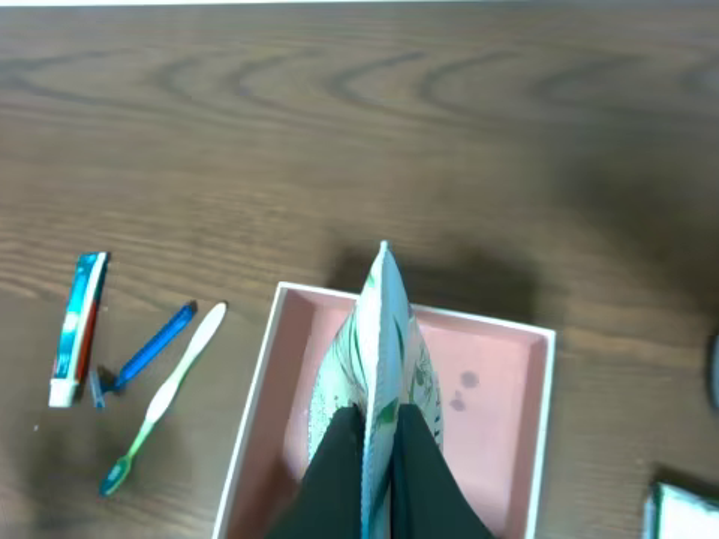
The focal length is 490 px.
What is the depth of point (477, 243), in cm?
42.4
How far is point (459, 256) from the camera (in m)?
0.42
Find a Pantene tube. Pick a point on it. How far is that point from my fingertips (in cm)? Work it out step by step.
Where the fingertips would meet: at (378, 445), depth ≈ 9.5 cm
Pantene tube: at (92, 261), depth ≈ 46.7 cm
Forward = object depth − fingertip depth = 46.7 − 9.5 = 37.2 cm
Right of the fingertips ≈ -27.7 cm
Down from the fingertips ≈ -4.1 cm
Straight-line distance = √(forward² + right² + down²) = √(37.2² + (-27.7)² + (-4.1)²) = 46.6 cm
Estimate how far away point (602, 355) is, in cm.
38.5
